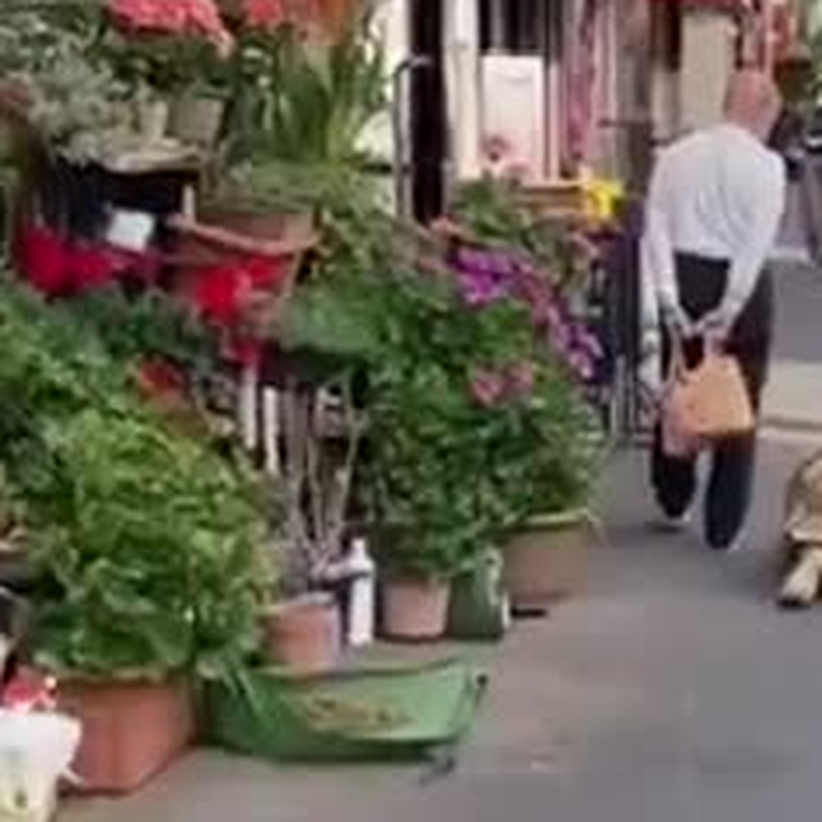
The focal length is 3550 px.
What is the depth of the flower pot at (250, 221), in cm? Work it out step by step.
Edges: (198, 216), (314, 226)
True size ≈ 30.3 cm
Apparent size = sqrt((314 - 198)^2 + (226 - 216)^2) = 116 px
Depth = focal length * true size / apparent size = 3550 * 30.3 / 116 = 927.3 cm
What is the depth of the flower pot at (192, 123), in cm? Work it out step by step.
Edges: (167, 120), (223, 119)
True size ≈ 15.0 cm
Apparent size = sqrt((223 - 167)^2 + (120 - 119)^2) = 56 px
Depth = focal length * true size / apparent size = 3550 * 15.0 / 56 = 950.9 cm
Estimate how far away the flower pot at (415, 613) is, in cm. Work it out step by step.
Edges: (381, 609), (449, 609)
True size ≈ 19.8 cm
Apparent size = 449 - 381 = 68 px
Depth = focal length * true size / apparent size = 3550 * 19.8 / 68 = 1033.7 cm
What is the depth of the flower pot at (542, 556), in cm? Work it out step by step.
Edges: (544, 514), (544, 613)
True size ≈ 31.4 cm
Apparent size = 613 - 514 = 99 px
Depth = focal length * true size / apparent size = 3550 * 31.4 / 99 = 1126.0 cm
